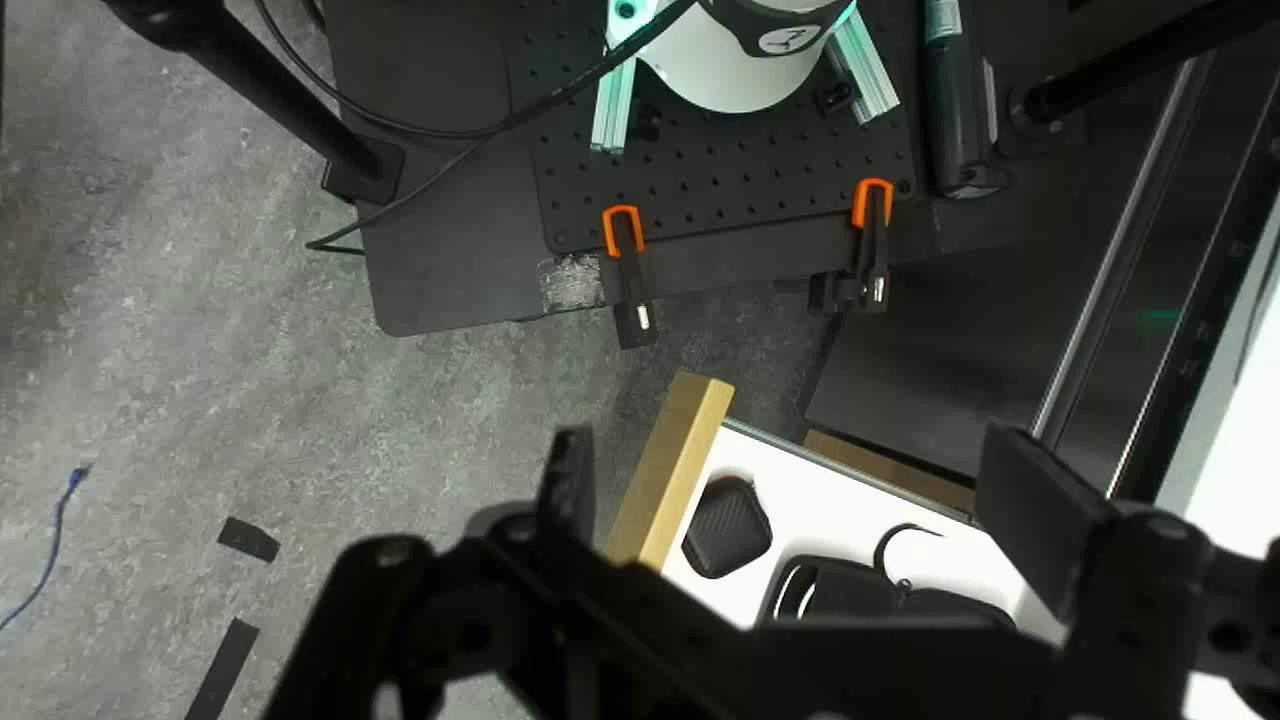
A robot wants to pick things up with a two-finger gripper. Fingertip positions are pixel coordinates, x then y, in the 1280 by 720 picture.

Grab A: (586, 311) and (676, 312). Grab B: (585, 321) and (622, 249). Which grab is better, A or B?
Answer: A

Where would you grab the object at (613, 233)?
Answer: [[587, 272], [655, 264]]

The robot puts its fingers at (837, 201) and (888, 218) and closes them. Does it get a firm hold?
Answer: Yes

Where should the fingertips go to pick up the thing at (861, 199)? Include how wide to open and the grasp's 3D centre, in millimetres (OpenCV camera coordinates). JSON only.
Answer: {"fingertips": [[840, 248], [897, 228]], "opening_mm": 57, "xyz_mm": [186, -103, 607]}

